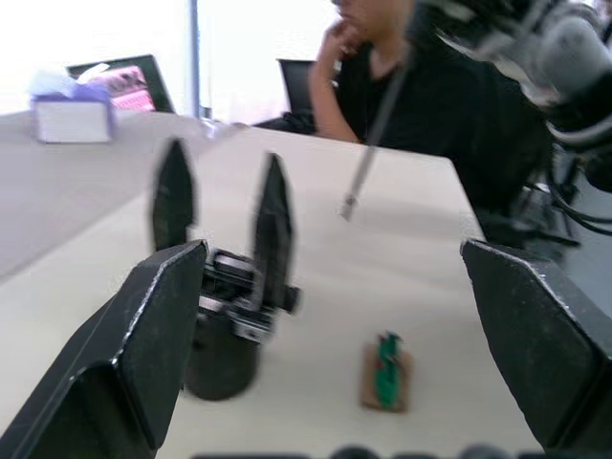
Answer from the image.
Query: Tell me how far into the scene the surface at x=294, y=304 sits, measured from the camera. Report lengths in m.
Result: Approximately 0.202 m
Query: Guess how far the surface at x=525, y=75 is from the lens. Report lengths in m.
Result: Approximately 0.278 m
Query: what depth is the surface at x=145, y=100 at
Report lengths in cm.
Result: Approximately 103.0 cm
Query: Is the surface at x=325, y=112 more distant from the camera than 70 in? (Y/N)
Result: N
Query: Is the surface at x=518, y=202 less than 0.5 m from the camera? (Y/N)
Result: N
